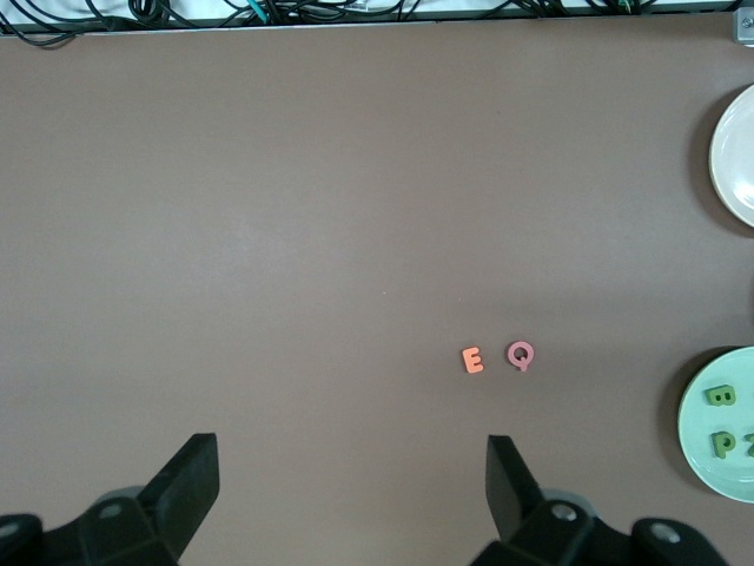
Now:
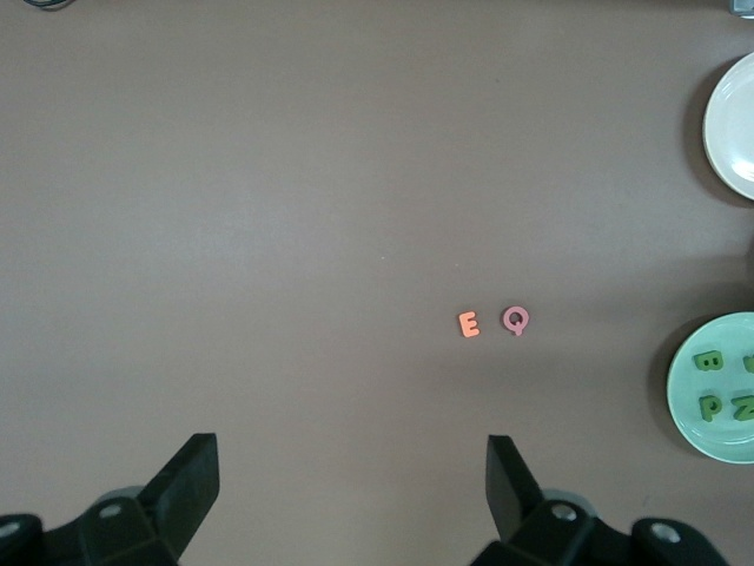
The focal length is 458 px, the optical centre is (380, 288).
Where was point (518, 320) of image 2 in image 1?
[523, 355]
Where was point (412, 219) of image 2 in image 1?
[414, 253]
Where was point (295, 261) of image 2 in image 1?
[294, 296]
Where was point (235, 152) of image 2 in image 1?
[232, 187]
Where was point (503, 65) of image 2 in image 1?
[504, 96]
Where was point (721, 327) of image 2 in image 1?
[733, 361]
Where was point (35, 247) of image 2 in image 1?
[32, 284]
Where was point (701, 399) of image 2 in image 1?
[713, 435]
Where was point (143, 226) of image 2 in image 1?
[140, 263]
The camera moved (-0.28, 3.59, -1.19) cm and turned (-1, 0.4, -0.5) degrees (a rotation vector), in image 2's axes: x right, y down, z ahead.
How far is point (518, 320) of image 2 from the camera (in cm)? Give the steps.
Same point in image 1: (523, 355)
Lens distortion: small
Without the rotation = (523, 355) rotated by (1, -0.4, 0.5) degrees = (519, 348)
Parallax in y = 348 - 320 = 28 px
Pixels from centre = 348 - 288 = 60 px
Depth = (focal length · move down - pixels from centre · move ahead) / parallax = (458 · 3.59 - 60 · (-1.19)) / 28 = (1644.22 - (-71.4)) / 28 = 1715.62 / 28 = 61.3 cm
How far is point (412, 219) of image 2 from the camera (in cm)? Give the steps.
Same point in image 1: (414, 253)
Lens distortion: small
Without the rotation = (414, 253) rotated by (1, -0.4, 0.5) degrees = (411, 245)
Parallax in y = 245 - 219 = 26 px
Pixels from centre = 245 - 288 = -43 px
Depth = (focal length · move down - pixels from centre · move ahead) / parallax = (458 · 3.59 - (-43) · (-1.19)) / 26 = (1644.22 - 51.17) / 26 = 1593.05 / 26 = 61.3 cm
